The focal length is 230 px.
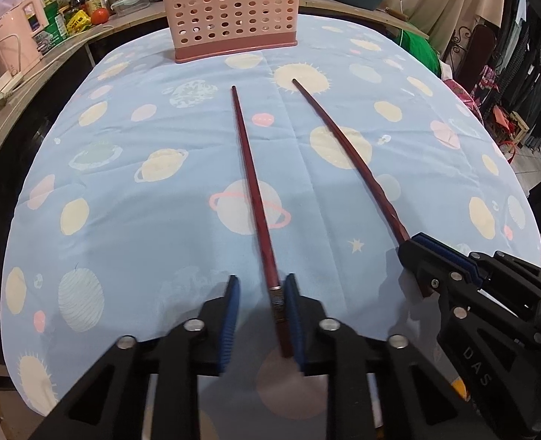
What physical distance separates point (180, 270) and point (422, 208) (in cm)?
18.1

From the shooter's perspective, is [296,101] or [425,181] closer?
[425,181]

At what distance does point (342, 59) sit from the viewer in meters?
0.26

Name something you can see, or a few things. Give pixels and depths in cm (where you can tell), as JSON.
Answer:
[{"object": "planet-print tablecloth", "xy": [148, 136], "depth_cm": 17.8}, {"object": "tomato", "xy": [100, 15]}, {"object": "wooden counter", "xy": [28, 92]}, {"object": "pink perforated utensil basket", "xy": [230, 15]}]

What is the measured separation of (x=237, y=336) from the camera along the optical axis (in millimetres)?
114

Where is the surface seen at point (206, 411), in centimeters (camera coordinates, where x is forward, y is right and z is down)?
(9.2, -3.4, 10.7)

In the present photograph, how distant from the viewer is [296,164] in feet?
0.55

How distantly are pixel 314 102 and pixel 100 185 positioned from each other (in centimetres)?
21.1

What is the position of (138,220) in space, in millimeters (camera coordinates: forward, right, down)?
(142, -92, 0)

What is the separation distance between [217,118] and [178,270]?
0.445ft

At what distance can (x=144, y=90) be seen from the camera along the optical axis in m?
0.21

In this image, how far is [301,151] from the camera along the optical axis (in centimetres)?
17.2

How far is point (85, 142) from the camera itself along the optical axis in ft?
0.58

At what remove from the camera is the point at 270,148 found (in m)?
0.17

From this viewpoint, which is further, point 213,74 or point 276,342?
point 213,74

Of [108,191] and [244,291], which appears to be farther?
[108,191]

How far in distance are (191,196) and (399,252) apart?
0.479 ft

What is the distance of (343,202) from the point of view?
153 millimetres
